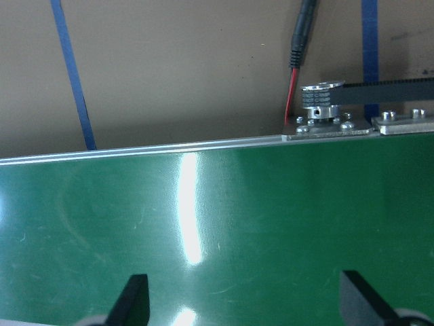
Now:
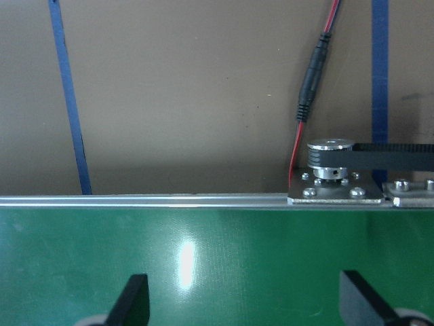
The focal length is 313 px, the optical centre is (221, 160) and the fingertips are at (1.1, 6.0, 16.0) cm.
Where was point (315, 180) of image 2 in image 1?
[309, 121]
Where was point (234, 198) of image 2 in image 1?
[230, 141]
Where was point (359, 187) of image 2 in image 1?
[349, 121]
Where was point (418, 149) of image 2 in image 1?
[408, 82]
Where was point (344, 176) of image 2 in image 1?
[336, 115]
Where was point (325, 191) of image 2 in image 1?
[318, 129]
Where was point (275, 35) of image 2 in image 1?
out of view
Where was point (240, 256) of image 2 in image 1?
[238, 199]
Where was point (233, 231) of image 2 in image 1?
[231, 172]
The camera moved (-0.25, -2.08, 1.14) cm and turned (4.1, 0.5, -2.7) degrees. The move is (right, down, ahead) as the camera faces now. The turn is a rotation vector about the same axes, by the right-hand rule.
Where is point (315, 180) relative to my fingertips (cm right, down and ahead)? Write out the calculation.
Match in image 1: (309, 121)
Lens distortion: small
Corrected for the turn = (309, 121) rotated by (-4.1, -0.5, 2.7) degrees = (307, 148)
Disparity in y = 148 - 180 = -32 px
Pixels from centre = 148 - 160 = -12 px
Depth = (focal length × move down - pixels from centre × move ahead) / disparity = (313 × (-2.08) - (-12) × 1.14) / (-32) = (-651.04 - (-13.68)) / (-32) = -637.36 / (-32) = 19.9 cm
Right of the camera = (x - centre x) × depth / focal length = (315 - 221) × 19.9 / 313 = 6.0 cm
Down from the camera = (y - centre y) × depth / focal length = (180 - 160) × 19.9 / 313 = 1.3 cm
Offset = (right, down, depth) - fingertips = (6.0, 1.3, 19.9) - (1.1, 6.0, 16.0) = (4.9, -4.7, 3.9) cm
Is that point where the fingertips would close? no
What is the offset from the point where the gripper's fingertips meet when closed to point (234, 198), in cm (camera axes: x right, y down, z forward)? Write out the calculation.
Match in image 1: (230, 141)
Lens distortion: small
Corrected for the turn = (230, 141) rotated by (-4.1, -0.5, 2.7) degrees = (228, 164)
Disparity in y = 164 - 198 = -34 px
Pixels from centre = 164 - 160 = 4 px
Depth = (focal length × move down - pixels from centre × move ahead) / disparity = (313 × (-2.08) - 4 × 1.14) / (-34) = (-651.04 - 4.56) / (-34) = -655.6 / (-34) = 19.3 cm
Right of the camera = (x - centre x) × depth / focal length = (234 - 221) × 19.3 / 313 = 0.8 cm
Down from the camera = (y - centre y) × depth / focal length = (198 - 160) × 19.3 / 313 = 2.3 cm
Offset = (right, down, depth) - fingertips = (0.8, 2.3, 19.3) - (1.1, 6.0, 16.0) = (-0.3, -3.7, 3.3) cm
Is that point where the fingertips would close? no
